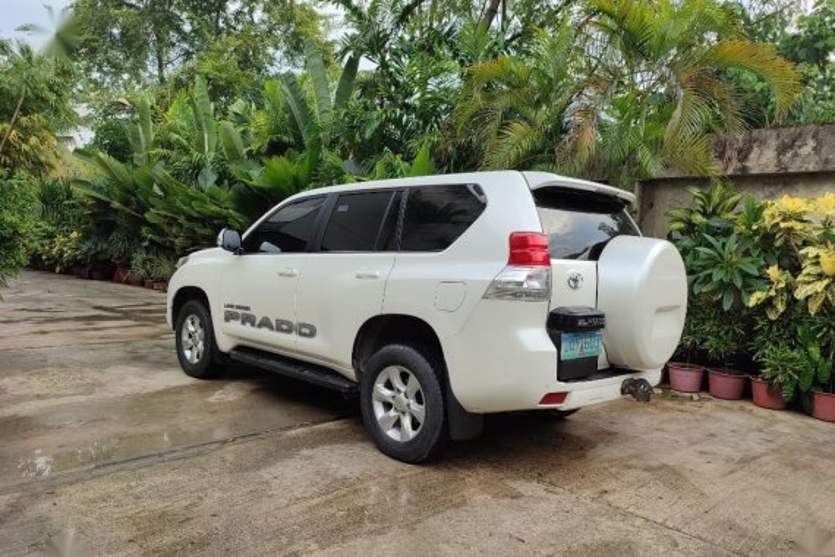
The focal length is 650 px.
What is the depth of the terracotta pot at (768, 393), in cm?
543.0
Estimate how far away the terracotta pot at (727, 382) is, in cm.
571.1
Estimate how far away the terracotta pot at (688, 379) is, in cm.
590.6
